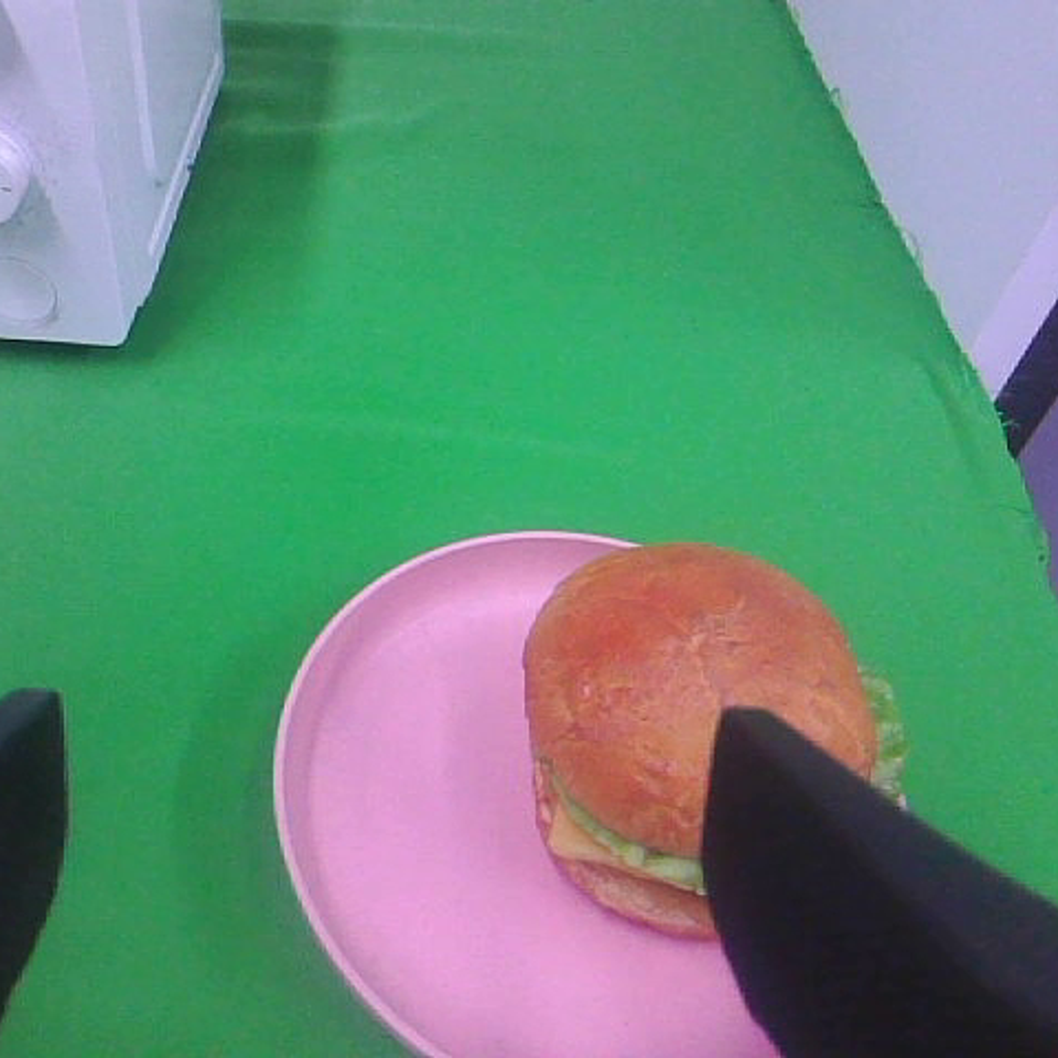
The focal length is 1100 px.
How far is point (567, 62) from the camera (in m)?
0.80
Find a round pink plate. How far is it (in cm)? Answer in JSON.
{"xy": [400, 838], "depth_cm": 36.8}
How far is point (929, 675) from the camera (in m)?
0.44
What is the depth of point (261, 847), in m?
0.37
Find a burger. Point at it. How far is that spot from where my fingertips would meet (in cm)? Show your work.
Where the fingertips would meet: at (401, 773), depth ≈ 12.0 cm
Burger: at (686, 706), depth ≈ 30.8 cm
Ahead = object depth - fingertip depth = 30.8 - 12.0 = 18.8 cm
Right of the fingertips ≈ 8.0 cm
Down from the fingertips ≈ 3.0 cm
Total distance = √(ahead² + right² + down²) = √(18.8² + 8.0² + 3.0²) = 20.7 cm
